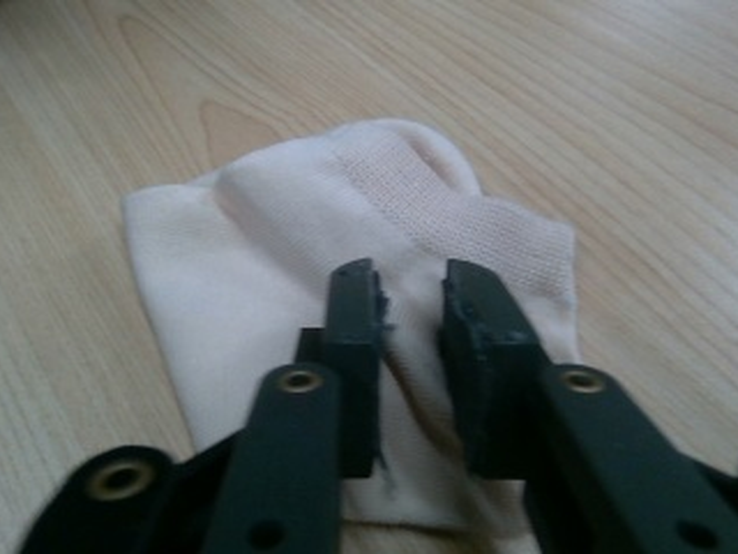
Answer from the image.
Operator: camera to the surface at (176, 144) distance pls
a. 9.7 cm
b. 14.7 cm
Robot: b
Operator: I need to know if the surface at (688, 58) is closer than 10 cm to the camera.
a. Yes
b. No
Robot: b
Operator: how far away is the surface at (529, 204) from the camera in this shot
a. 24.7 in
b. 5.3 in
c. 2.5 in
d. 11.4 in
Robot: b
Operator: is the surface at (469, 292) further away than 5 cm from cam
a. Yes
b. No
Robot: a
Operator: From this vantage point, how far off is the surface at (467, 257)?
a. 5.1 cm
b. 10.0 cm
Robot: b
